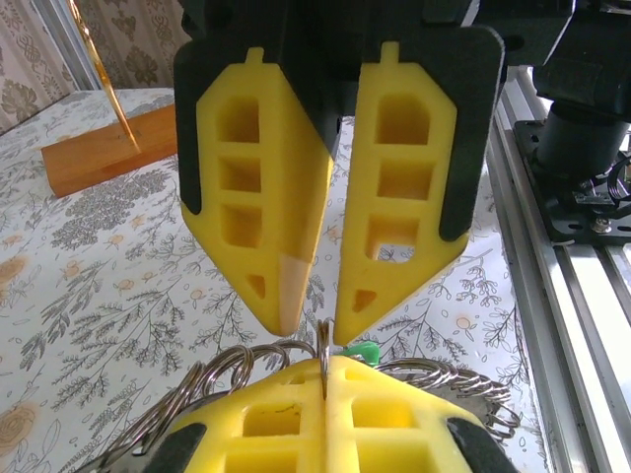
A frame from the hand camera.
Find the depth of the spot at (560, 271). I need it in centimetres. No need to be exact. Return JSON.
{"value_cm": 29}
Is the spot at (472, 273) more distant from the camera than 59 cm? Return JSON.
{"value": false}
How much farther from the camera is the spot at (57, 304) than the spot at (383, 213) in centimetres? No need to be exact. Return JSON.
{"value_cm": 23}
